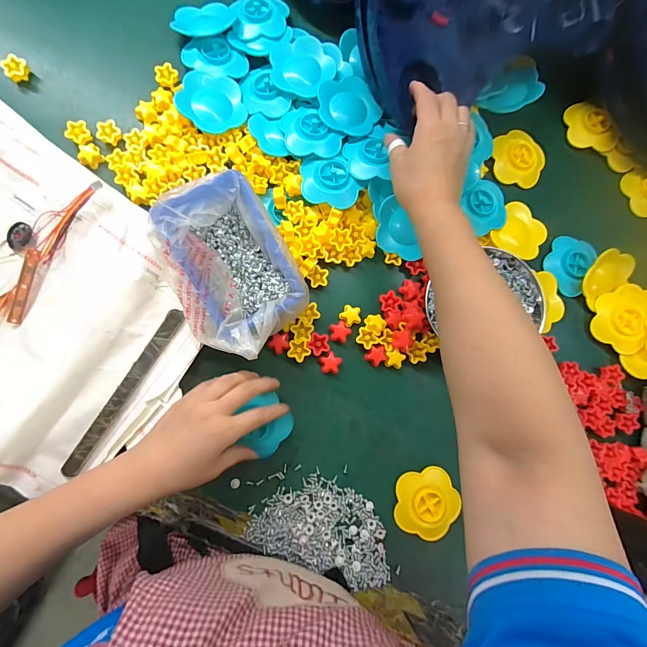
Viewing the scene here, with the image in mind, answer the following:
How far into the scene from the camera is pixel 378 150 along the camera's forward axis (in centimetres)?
38.9

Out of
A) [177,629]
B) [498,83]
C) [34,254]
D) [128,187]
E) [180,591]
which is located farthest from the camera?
[498,83]

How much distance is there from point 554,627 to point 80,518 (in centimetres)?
30.8

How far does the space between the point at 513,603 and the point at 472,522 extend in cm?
5.1

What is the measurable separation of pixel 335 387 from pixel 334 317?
85mm

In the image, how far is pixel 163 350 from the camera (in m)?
0.374

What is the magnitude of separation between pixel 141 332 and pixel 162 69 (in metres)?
0.317

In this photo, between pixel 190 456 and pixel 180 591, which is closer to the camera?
pixel 180 591

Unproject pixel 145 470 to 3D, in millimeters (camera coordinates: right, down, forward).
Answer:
(-149, 123, 277)

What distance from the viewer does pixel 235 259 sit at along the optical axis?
1.190 ft

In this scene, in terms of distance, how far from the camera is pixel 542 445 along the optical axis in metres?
0.200

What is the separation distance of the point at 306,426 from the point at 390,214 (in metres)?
0.268

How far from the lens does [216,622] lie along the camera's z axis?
214 millimetres

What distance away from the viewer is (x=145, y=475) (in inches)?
10.84

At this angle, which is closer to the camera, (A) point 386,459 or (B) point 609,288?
(A) point 386,459

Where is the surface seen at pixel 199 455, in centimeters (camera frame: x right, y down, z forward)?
(-11.0, 11.7, 29.6)

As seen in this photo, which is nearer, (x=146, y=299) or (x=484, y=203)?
(x=146, y=299)

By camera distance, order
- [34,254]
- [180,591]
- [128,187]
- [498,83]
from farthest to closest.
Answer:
[498,83]
[128,187]
[34,254]
[180,591]

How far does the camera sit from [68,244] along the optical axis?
0.356 meters

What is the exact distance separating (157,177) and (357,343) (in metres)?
0.305

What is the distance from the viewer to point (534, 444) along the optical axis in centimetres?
20.1

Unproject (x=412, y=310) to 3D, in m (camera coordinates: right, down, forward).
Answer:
(0.106, -0.015, 0.403)

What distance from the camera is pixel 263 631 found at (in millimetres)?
215
